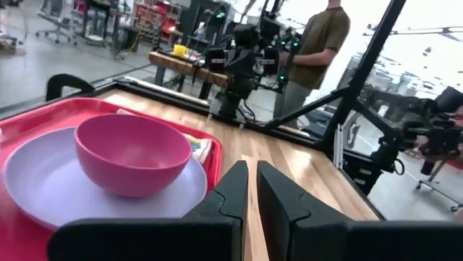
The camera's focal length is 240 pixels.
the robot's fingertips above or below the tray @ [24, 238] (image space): above
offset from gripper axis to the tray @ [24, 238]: left 23 centimeters, down 13 centimeters
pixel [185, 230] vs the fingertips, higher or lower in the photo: lower
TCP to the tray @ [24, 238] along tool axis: 9 centimeters
